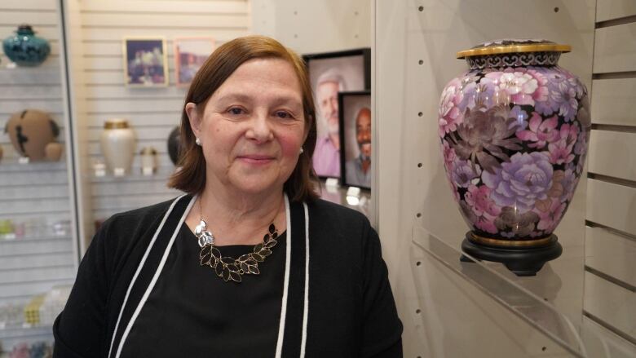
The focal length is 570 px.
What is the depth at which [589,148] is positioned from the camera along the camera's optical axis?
1.30 metres

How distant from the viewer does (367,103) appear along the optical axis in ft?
5.57

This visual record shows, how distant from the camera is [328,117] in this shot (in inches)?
74.0

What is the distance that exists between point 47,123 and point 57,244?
2.31 ft

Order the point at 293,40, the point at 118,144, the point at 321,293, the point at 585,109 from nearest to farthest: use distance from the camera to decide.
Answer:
the point at 585,109 → the point at 321,293 → the point at 293,40 → the point at 118,144

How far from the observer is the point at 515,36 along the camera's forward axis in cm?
131

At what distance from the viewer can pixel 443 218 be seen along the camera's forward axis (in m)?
1.35

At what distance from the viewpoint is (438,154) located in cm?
134

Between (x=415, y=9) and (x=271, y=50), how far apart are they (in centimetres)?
34

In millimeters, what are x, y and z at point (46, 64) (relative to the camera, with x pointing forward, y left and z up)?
(3123, 1496, 628)

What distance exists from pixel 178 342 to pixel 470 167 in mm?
695

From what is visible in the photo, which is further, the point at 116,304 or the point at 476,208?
the point at 116,304

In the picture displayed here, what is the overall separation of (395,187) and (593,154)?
46 centimetres

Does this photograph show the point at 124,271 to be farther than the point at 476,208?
Yes

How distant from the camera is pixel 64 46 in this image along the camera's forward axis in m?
2.91

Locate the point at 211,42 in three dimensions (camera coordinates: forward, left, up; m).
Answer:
(3.27, 0.61, 0.78)

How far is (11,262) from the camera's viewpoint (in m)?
3.22

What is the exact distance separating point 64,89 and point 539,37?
7.80ft

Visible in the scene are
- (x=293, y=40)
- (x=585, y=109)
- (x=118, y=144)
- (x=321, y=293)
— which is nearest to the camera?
(x=585, y=109)

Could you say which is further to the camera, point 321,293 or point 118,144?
point 118,144

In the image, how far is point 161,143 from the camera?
331 cm

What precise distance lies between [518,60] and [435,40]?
1.31ft

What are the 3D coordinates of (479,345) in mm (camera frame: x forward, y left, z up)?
(1400, -399, -410)
